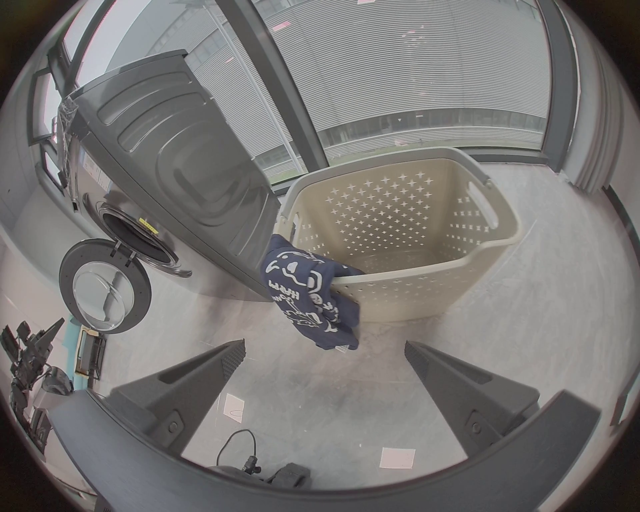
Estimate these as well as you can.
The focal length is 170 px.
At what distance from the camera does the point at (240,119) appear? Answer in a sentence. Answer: The distance from the camera to the point at (240,119) is 0.723 metres.
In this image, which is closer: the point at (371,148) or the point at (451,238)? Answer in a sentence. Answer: Measured from the camera, the closer of the point at (371,148) and the point at (451,238) is the point at (451,238).
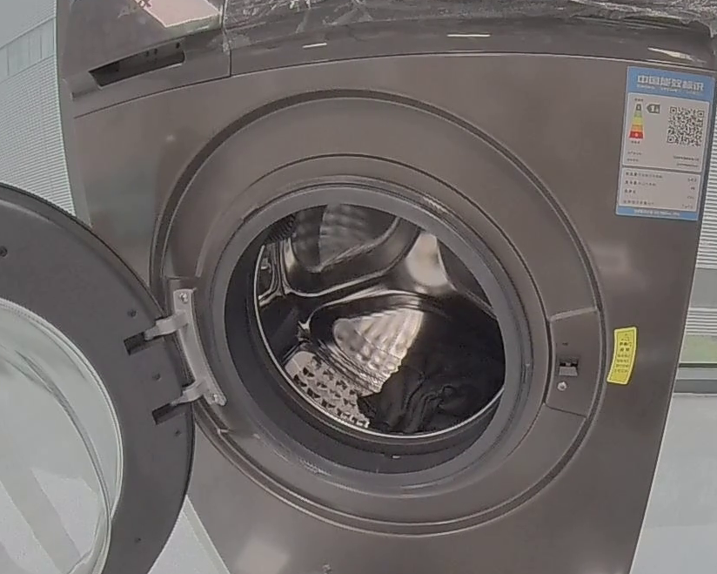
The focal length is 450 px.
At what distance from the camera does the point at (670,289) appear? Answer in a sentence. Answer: The distance from the camera to the point at (670,289) is 0.299 metres.
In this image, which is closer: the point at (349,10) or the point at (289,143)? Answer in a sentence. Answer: Measured from the camera, the closer of the point at (349,10) and the point at (289,143) is the point at (349,10).
